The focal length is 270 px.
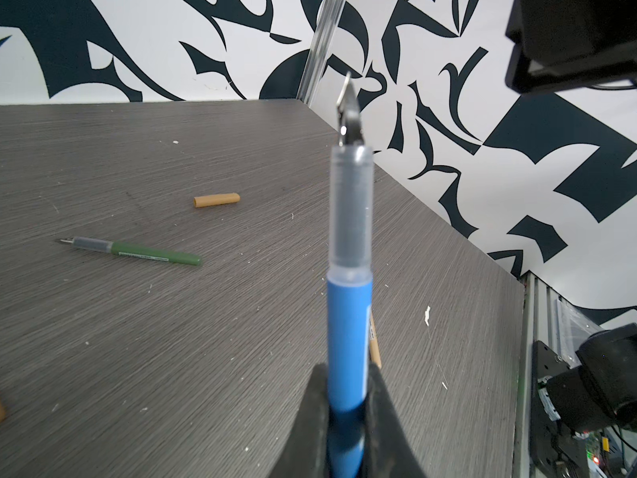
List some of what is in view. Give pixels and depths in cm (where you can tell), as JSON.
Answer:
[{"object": "tan cap", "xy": [216, 200], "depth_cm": 37.4}, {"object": "blue pen", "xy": [350, 327]}, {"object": "uncapped dark green pen", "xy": [137, 251], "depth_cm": 29.2}]

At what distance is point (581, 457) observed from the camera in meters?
0.30

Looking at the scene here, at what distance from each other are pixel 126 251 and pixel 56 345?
8.8 centimetres

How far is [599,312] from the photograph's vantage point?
0.52 metres

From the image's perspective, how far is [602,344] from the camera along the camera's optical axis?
0.28 m

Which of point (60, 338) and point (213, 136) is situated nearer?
point (60, 338)

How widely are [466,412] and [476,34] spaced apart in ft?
2.02

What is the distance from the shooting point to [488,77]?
499mm

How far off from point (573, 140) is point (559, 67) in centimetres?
54.3

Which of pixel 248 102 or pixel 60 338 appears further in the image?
pixel 248 102

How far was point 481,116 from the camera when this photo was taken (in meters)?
0.53

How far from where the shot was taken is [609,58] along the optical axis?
7.5cm

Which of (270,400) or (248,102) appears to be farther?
(248,102)

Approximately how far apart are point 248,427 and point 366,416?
0.21 meters

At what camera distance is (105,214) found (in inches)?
12.43

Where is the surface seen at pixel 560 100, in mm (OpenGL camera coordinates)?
(449, 240, -443)

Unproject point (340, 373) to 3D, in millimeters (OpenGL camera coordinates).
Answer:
(6, -31, -68)

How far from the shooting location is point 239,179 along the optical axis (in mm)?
434
